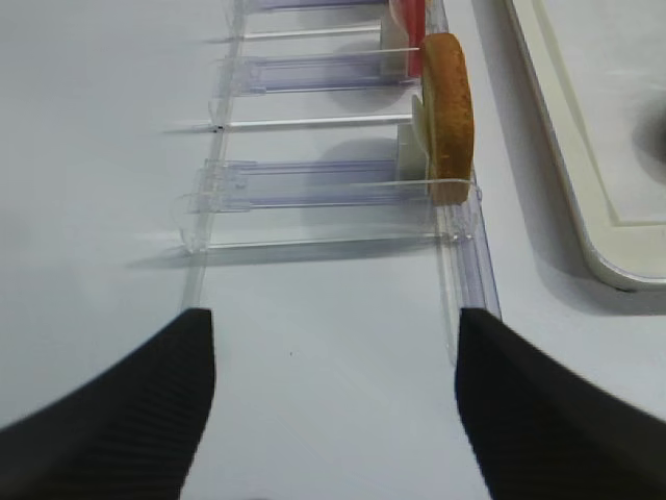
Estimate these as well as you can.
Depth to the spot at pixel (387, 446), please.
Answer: Roughly 0.267 m.
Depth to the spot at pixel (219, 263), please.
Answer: Roughly 0.330 m.
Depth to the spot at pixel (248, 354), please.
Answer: Roughly 0.296 m.
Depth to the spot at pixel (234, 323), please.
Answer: Roughly 0.307 m.
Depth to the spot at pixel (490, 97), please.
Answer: Roughly 0.393 m.
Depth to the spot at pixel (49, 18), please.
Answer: Roughly 0.476 m.
